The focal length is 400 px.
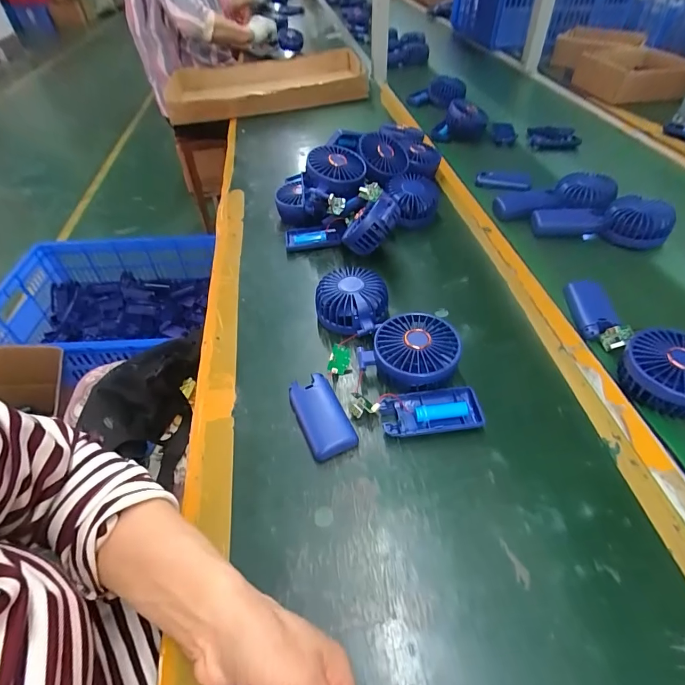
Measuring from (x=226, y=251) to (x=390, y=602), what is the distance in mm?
533

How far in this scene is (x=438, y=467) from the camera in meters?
0.362

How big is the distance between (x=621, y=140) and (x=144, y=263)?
1.472 m

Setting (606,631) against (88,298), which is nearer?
(606,631)

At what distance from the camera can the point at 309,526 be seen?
33.8 centimetres

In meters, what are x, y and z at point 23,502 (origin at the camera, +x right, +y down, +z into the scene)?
(-0.215, 0.108, 0.271)

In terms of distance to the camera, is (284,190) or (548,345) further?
(284,190)

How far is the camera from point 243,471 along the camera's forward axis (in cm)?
38.0

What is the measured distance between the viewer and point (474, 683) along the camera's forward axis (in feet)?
0.866

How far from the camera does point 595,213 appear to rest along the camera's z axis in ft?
1.937

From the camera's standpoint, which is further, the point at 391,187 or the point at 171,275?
the point at 171,275

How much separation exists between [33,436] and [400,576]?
0.930 feet

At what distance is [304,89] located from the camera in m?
1.058

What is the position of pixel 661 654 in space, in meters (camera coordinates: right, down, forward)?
(0.214, 0.209, 0.268)

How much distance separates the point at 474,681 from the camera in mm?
265

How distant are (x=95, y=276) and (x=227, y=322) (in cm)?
117.8

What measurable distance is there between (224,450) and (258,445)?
0.033m

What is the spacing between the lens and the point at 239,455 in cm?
39.1

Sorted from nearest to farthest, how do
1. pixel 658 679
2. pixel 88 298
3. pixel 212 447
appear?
1. pixel 658 679
2. pixel 212 447
3. pixel 88 298

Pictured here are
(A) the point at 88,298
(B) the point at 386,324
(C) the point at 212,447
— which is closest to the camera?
(C) the point at 212,447

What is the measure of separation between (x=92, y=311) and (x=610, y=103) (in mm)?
1625

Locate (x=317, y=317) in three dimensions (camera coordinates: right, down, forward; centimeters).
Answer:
(-3.1, -3.1, 50.1)

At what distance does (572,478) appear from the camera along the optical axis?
1.168 feet
